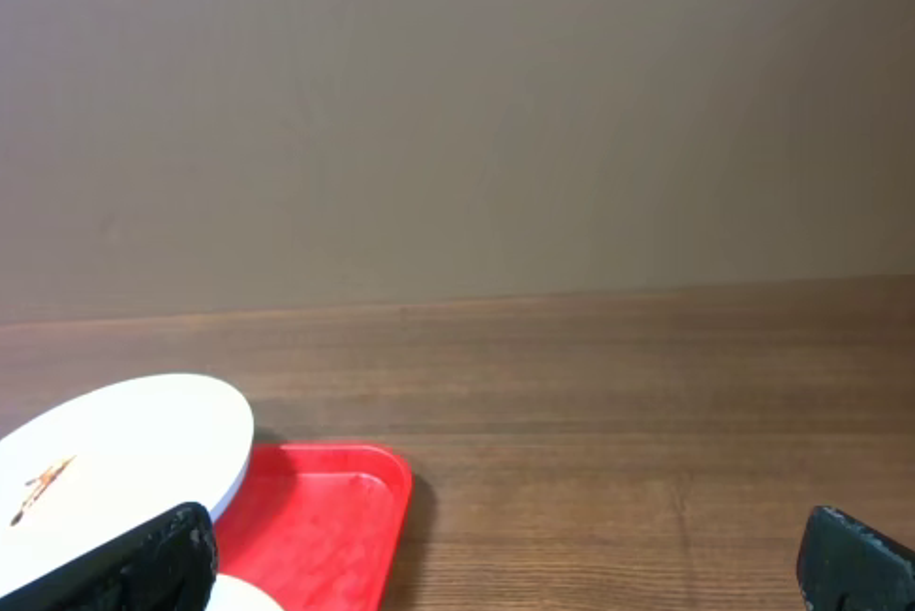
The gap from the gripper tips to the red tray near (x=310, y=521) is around 298 mm.
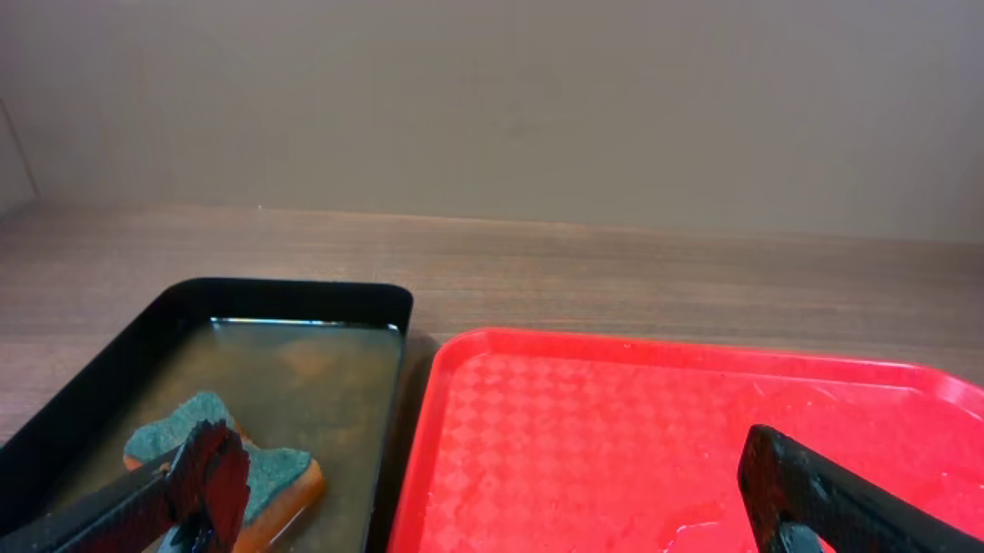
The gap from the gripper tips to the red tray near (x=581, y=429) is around 242 mm.
